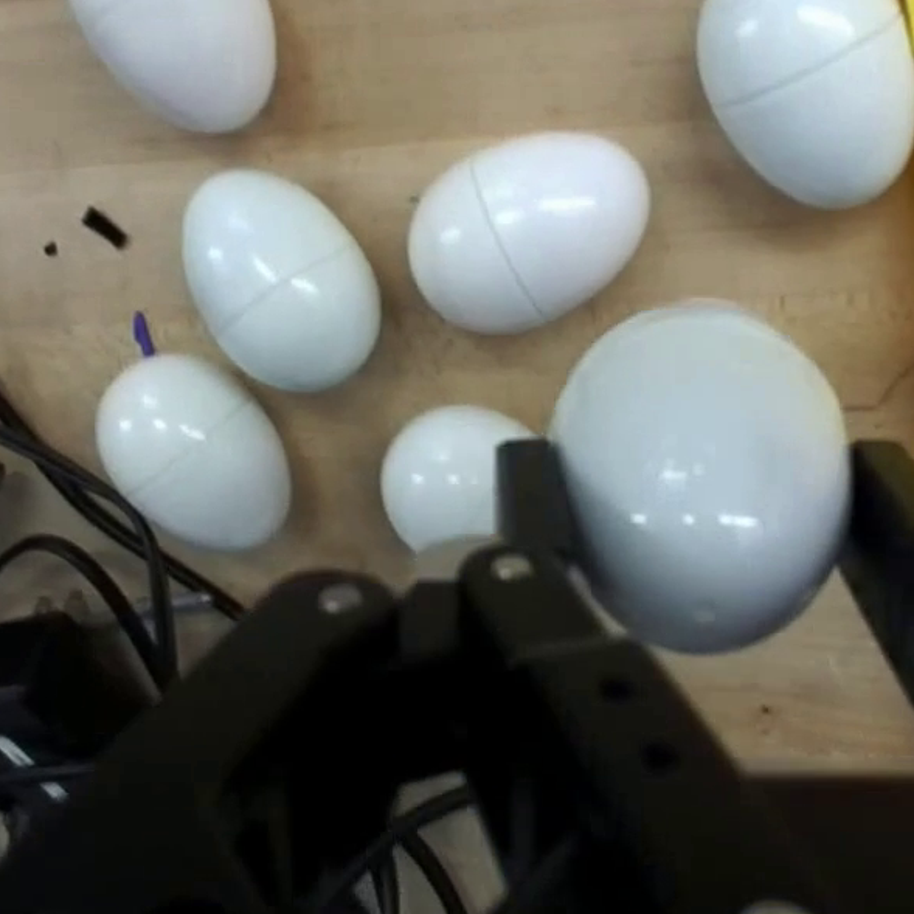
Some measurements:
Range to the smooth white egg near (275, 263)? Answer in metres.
About 0.285 m

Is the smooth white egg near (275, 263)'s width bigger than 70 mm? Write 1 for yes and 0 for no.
0

